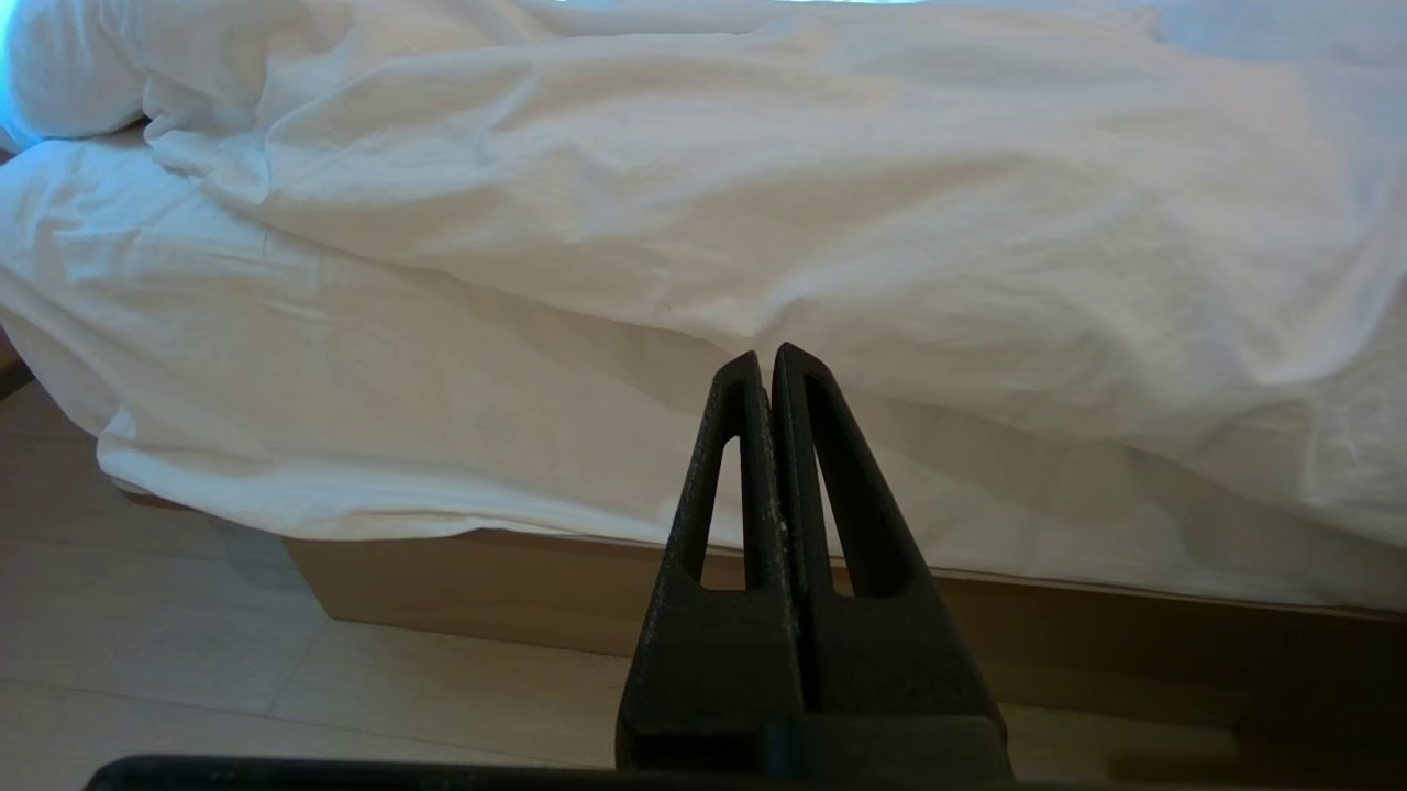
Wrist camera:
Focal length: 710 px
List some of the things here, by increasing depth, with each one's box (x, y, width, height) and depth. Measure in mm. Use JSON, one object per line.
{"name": "white duvet", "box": [4, 0, 1403, 546], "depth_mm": 350}
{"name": "bed", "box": [0, 0, 1407, 610], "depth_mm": 352}
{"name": "white bed sheet", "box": [0, 133, 1407, 477], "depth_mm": 563}

